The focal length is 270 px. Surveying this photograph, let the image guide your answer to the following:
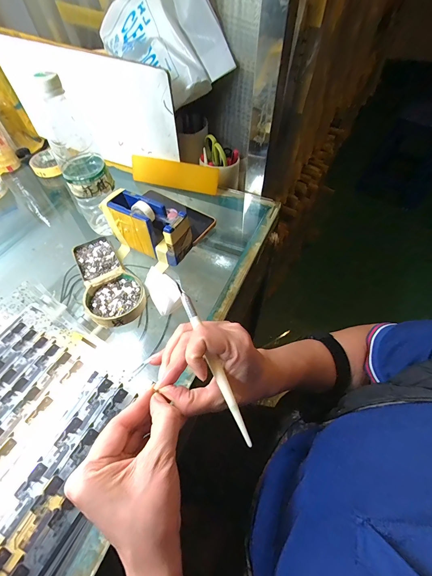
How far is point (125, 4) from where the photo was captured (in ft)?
1.524

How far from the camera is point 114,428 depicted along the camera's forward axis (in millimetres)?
204

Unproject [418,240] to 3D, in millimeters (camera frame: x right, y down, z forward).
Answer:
(1112, -260, 1486)

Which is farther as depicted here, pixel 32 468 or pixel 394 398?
pixel 32 468

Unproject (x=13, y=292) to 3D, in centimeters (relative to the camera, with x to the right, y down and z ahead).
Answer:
(-30.6, 0.7, 41.0)

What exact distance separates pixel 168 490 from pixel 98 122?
25.99 inches

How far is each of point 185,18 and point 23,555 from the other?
71.9cm

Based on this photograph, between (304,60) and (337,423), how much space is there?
0.493 metres

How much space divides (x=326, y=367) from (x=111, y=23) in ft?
2.246

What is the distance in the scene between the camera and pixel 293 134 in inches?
20.41

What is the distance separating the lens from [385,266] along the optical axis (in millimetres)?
1662

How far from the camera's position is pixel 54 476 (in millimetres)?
274

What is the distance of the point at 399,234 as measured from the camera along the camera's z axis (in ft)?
5.070

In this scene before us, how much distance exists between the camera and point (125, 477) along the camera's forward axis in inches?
7.32

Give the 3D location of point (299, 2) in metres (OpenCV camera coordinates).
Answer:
(0.110, -0.376, 0.356)

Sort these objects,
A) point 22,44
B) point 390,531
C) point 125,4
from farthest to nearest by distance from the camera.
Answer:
point 22,44 > point 125,4 > point 390,531

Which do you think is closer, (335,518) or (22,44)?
(335,518)

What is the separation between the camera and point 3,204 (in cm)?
58.5

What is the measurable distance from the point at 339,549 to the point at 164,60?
65.1 centimetres

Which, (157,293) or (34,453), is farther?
(157,293)

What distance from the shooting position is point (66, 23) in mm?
620

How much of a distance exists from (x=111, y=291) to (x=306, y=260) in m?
1.369

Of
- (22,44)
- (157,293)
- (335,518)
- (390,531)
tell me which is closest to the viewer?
(390,531)
